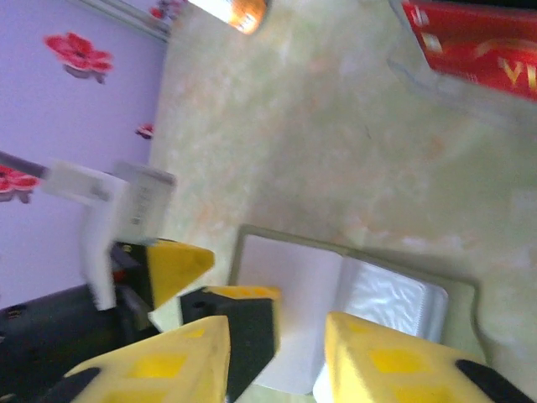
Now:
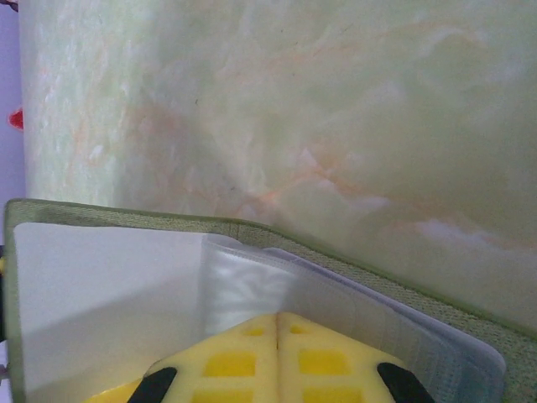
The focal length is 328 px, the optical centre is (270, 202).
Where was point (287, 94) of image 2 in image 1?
[346, 192]
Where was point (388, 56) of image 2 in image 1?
[386, 178]
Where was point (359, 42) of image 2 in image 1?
[375, 173]
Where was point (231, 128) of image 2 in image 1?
[317, 207]
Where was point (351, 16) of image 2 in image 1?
[372, 163]
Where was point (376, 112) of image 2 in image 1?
[383, 198]
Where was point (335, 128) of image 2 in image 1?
[367, 205]
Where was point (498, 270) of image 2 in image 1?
[428, 251]
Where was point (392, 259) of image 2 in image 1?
[393, 254]
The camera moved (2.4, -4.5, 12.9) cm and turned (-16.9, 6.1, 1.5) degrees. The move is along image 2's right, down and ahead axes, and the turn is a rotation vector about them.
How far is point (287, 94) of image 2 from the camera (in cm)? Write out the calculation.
In image 1: (346, 192)
Lens distortion: small
Without the rotation = (346, 192) rotated by (16.9, -6.1, -1.5) degrees = (311, 91)
Shift in x = 311 - 287 = 24 px
Pixels from centre = 311 - 270 = 41 px
Depth = (focal length * move right - pixels from centre * move ahead) / shift = (328 * 2.4 - 41 * 12.9) / 24 = (787.2 - 528.9) / 24 = 258.3 / 24 = 10.8 cm
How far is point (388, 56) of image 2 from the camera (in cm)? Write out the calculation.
In image 1: (386, 178)
Lens distortion: small
Without the rotation = (386, 178) rotated by (16.9, -6.1, -1.5) degrees = (352, 75)
Shift in x = 352 - 388 = -36 px
Pixels from centre = 352 - 270 = 82 px
Depth = (focal length * move right - pixels from centre * move ahead) / shift = (328 * 2.4 - 82 * 12.9) / (-36) = (787.2 - 1057.8) / (-36) = -270.6 / (-36) = 7.5 cm
